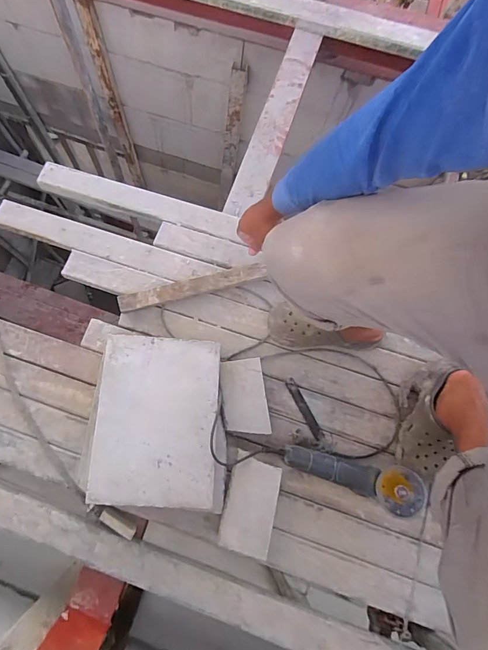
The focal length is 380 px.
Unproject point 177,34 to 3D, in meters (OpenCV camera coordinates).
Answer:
(-0.317, -1.362, 1.631)

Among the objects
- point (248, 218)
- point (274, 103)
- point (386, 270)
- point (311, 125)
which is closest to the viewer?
point (386, 270)

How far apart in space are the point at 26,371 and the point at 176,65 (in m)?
1.740

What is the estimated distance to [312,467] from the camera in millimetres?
926

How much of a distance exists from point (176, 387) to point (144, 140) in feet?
7.322

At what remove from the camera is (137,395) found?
0.849m

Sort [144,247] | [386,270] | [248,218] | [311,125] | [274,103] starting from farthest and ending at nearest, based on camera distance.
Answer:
[311,125] → [274,103] → [144,247] → [248,218] → [386,270]

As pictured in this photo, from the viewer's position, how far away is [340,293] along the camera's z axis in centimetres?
54.3

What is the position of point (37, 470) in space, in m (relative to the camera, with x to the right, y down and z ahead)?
(-0.502, 0.341, 0.900)

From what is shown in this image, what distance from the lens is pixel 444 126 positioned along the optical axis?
0.323 metres

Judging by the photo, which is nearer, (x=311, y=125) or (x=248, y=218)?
(x=248, y=218)

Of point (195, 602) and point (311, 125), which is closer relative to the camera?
point (195, 602)

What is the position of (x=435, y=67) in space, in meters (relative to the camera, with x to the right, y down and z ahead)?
(0.151, -0.211, 0.311)

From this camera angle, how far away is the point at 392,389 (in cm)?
103.2

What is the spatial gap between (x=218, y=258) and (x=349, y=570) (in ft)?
2.587

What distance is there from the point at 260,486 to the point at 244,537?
10.6cm

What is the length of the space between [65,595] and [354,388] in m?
0.935

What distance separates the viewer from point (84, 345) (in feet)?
3.117

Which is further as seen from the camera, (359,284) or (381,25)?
(381,25)

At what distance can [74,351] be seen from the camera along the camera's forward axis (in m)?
0.943

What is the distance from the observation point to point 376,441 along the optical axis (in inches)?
39.47

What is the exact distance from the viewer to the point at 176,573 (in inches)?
34.42

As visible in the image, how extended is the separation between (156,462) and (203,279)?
44.7cm
